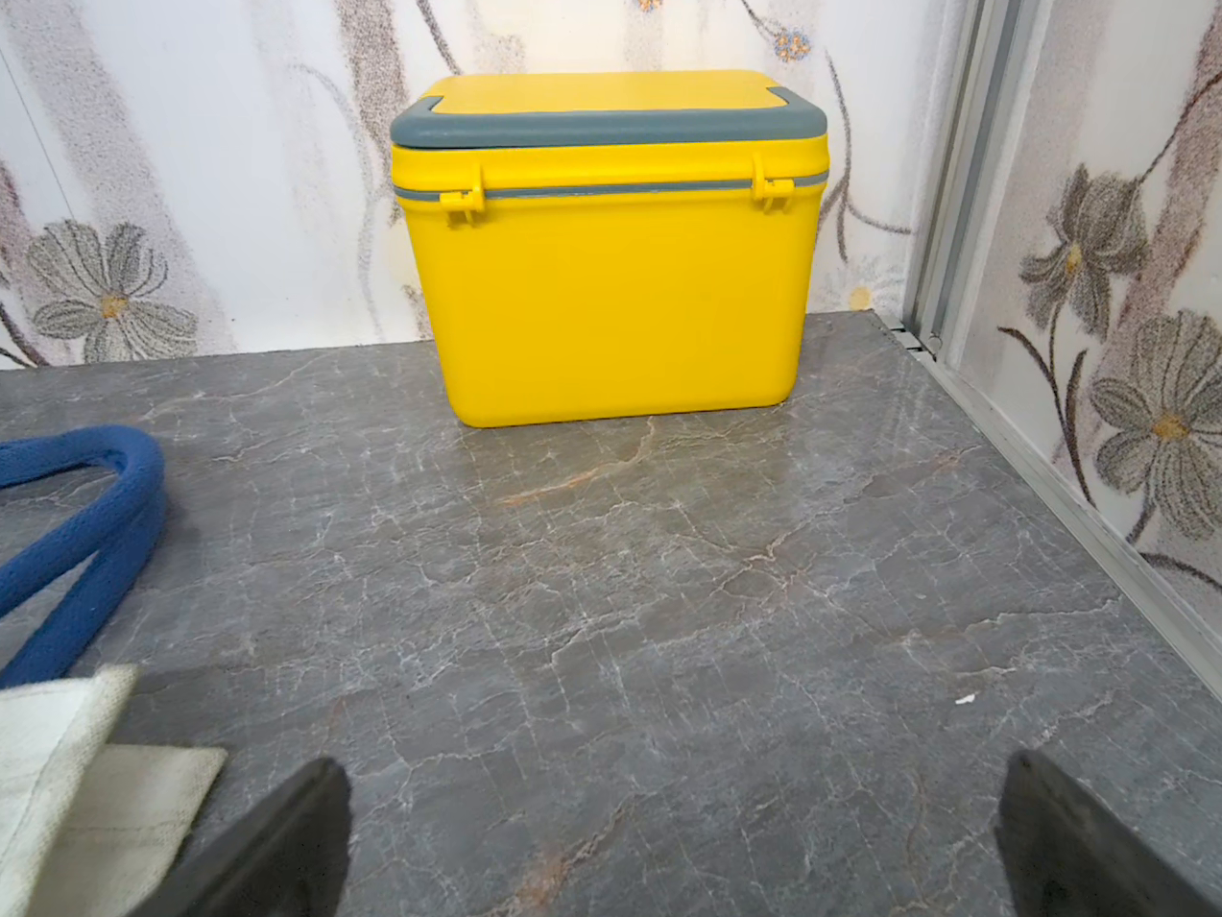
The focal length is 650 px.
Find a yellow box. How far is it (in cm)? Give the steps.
Position in the image: (608, 204)
Edges: (416, 252), (813, 244)
Size in the image = sqrt((813 - 416)**2 + (252 - 244)**2) = 397 px
Real size ~ 20.3 cm
Distance from the camera = focal length * real size / size in the image = 650 * 20.3 / 397 = 33.2 cm
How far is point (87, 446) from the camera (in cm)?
34.8
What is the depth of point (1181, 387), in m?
0.311
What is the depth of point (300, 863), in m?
0.082
